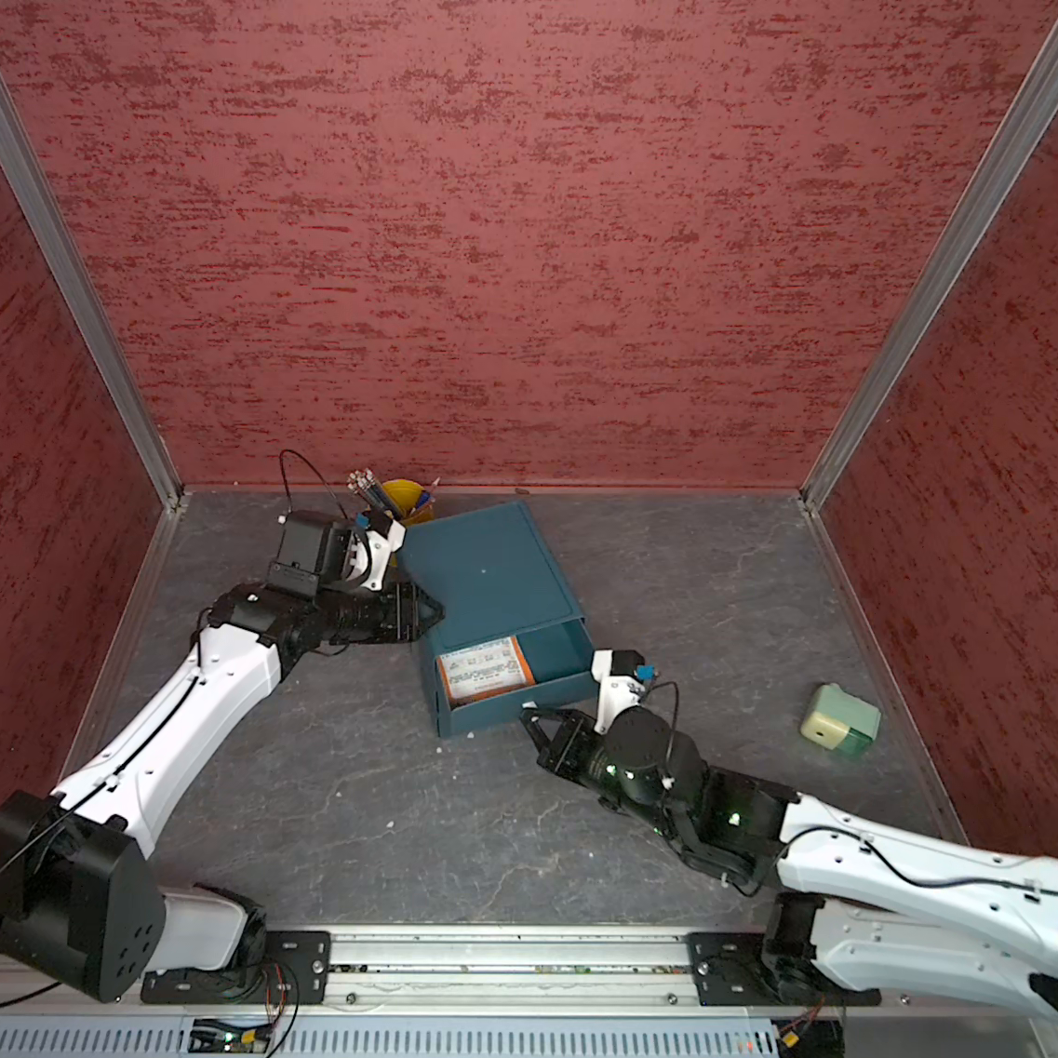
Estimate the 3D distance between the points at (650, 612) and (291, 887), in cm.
64.5
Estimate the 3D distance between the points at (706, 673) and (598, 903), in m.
0.37
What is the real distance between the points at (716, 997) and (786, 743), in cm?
34.2
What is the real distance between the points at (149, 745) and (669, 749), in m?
0.39
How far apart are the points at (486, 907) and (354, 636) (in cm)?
37.5
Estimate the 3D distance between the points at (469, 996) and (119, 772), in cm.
51.0
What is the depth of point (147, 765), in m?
0.46
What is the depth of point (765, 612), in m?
1.08
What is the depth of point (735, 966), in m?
0.76
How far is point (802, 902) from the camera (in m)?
0.67
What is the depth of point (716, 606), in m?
1.08
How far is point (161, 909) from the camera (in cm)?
46.2
